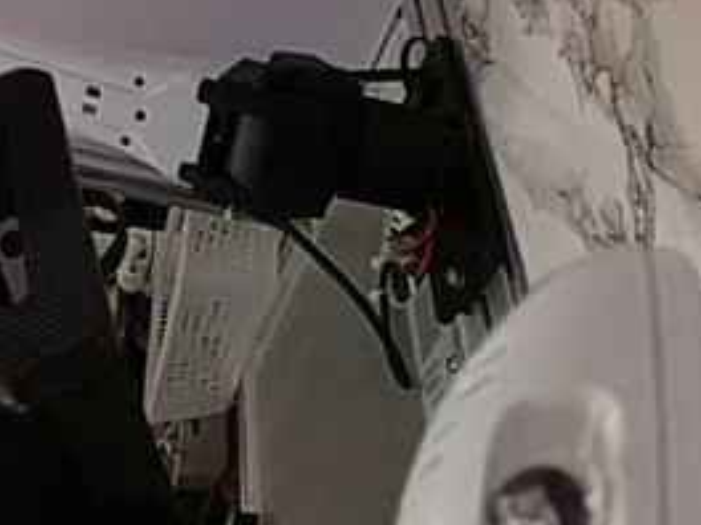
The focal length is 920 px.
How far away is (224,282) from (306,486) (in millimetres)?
263

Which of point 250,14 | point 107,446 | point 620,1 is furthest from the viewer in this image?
point 250,14

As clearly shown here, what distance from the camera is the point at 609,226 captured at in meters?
0.378

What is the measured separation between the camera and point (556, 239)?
421 millimetres

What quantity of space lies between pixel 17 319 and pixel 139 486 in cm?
9.9

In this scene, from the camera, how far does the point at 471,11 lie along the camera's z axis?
0.567m

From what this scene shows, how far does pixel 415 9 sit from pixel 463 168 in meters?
0.218

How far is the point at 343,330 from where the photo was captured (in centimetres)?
70.6

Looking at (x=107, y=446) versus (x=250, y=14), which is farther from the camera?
(x=250, y=14)

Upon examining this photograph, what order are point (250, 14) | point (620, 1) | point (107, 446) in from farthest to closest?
point (250, 14) → point (620, 1) → point (107, 446)

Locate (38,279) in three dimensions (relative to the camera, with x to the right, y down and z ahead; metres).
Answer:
(-0.040, 0.003, 0.114)

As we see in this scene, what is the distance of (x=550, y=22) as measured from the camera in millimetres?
461

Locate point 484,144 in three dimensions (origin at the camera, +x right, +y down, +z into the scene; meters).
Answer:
(0.076, -0.067, 0.515)

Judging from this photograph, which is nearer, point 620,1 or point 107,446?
point 107,446

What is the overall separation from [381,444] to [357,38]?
33.7 cm

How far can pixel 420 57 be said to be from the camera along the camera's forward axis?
63.1 cm

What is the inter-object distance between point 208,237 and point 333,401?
245 mm

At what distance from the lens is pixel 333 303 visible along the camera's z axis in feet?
2.422

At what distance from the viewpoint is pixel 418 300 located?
1.835 ft

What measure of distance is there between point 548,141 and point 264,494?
0.533 metres

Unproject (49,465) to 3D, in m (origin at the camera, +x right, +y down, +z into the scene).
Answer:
(-0.065, 0.043, 0.186)

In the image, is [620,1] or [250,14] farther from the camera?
[250,14]

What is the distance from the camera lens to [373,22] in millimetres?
724
